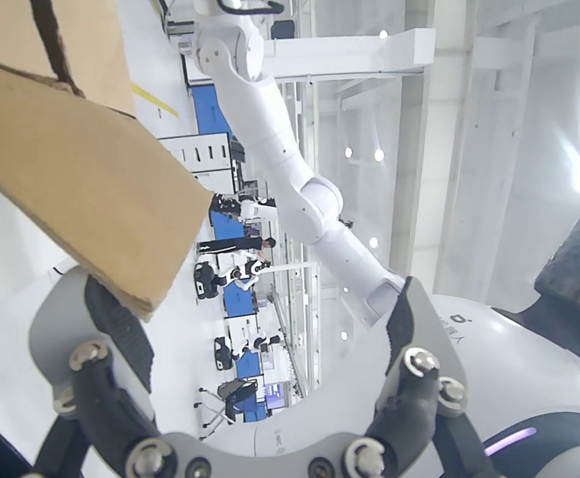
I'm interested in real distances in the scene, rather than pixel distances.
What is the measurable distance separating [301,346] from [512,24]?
6.500 m

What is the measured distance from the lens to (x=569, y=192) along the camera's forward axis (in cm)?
351.4

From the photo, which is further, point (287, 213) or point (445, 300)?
point (287, 213)

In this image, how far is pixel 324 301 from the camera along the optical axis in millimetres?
6776

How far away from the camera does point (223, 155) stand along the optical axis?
10.338 ft

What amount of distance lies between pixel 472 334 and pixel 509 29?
17.192 ft

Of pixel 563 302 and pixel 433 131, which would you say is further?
pixel 433 131

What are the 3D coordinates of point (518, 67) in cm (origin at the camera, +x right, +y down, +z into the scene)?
(290.5, -218.6, 392.4)

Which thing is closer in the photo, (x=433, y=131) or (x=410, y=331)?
(x=410, y=331)

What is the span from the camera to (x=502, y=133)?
4.279 m

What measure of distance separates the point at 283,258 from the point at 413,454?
6728mm

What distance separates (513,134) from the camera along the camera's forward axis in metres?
4.132

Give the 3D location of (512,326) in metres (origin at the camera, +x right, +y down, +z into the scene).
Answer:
(0.295, 0.117, 0.395)

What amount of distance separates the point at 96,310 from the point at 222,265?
5476 millimetres

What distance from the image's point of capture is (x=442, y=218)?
17.512 feet

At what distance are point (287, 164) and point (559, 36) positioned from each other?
15.376 feet

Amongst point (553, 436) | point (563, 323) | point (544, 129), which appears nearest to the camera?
point (553, 436)

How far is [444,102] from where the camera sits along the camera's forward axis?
477.4 cm

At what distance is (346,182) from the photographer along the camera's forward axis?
6668mm

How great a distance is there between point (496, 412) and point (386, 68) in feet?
19.016

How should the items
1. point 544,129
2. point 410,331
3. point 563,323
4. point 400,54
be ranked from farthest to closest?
point 400,54, point 544,129, point 563,323, point 410,331

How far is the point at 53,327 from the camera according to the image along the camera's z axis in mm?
74

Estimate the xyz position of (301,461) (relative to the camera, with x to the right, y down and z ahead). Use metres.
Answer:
(0.003, 0.048, 0.058)
